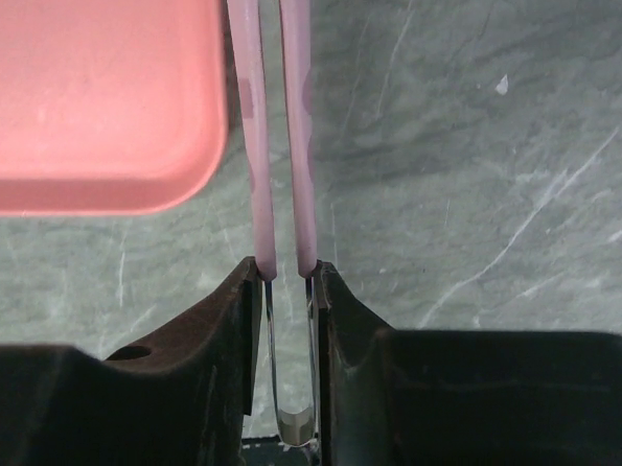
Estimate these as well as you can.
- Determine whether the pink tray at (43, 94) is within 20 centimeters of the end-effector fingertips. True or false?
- true
